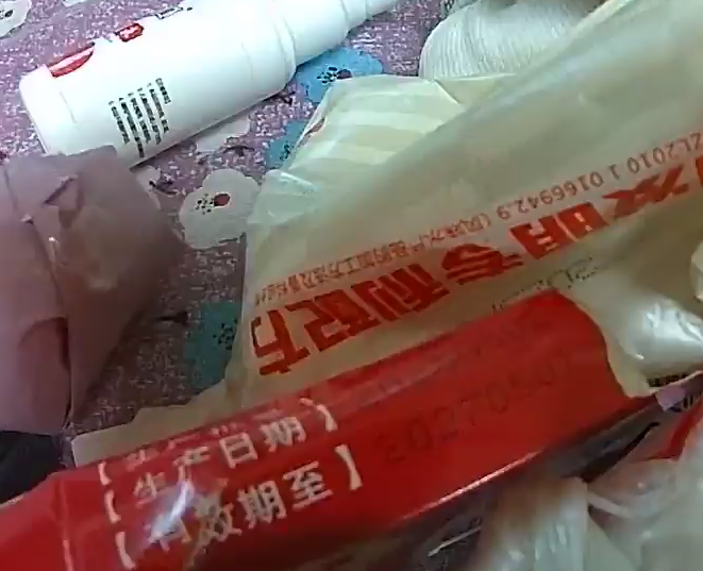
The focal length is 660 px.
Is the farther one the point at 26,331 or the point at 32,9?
the point at 32,9

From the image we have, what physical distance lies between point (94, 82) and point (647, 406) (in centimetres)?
11.6

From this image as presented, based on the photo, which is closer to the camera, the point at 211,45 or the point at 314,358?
the point at 314,358

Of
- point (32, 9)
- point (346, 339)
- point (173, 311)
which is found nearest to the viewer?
point (346, 339)

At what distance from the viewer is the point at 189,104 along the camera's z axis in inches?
5.28

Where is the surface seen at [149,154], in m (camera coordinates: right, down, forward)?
(-0.045, -0.029, 0.139)

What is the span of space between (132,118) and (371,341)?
7.5 cm

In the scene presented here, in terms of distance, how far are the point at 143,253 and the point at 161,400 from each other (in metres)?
0.029

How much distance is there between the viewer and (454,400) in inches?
2.63

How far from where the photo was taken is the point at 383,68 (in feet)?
0.540

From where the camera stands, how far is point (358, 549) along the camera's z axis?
6.6 cm

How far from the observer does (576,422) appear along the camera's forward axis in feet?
0.216

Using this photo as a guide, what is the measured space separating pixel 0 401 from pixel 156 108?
0.069 meters

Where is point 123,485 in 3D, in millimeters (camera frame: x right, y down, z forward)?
(-23, 21, 63)

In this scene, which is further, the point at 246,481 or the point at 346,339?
the point at 346,339

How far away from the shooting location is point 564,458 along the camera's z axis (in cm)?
6.9

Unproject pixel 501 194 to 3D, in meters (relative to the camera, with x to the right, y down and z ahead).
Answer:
(0.018, -0.011, 0.078)

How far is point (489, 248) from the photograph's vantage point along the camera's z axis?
8.1cm

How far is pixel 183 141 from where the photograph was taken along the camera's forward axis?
0.151 metres

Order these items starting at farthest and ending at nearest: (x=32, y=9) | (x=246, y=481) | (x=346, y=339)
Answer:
(x=32, y=9) → (x=346, y=339) → (x=246, y=481)

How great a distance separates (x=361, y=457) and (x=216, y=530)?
0.64 inches

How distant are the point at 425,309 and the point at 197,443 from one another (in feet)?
0.118

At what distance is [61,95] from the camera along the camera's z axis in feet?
0.397
